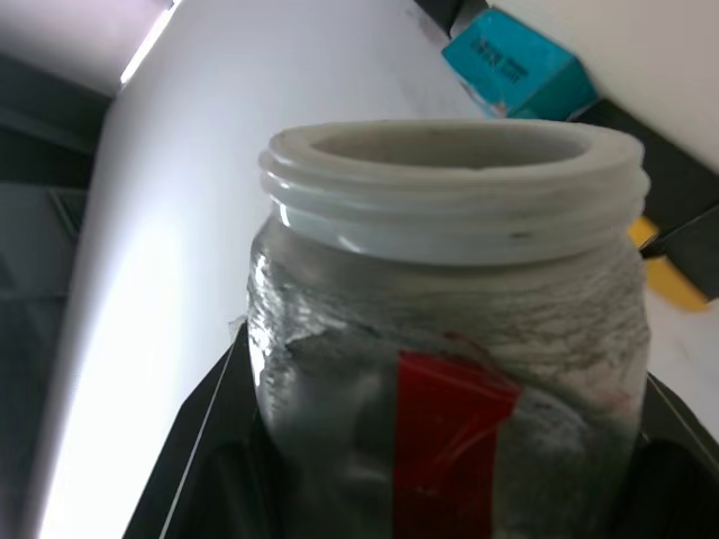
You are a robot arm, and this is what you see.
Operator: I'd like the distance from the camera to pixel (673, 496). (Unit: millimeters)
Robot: 61 mm.
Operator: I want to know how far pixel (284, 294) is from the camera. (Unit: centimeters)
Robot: 6.3 cm.
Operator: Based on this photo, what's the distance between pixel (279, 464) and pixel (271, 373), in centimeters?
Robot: 1.3 cm.
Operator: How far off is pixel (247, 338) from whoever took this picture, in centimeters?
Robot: 7.7 cm.
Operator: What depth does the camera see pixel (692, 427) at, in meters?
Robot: 0.064 m.
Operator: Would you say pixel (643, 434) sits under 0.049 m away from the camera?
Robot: No.
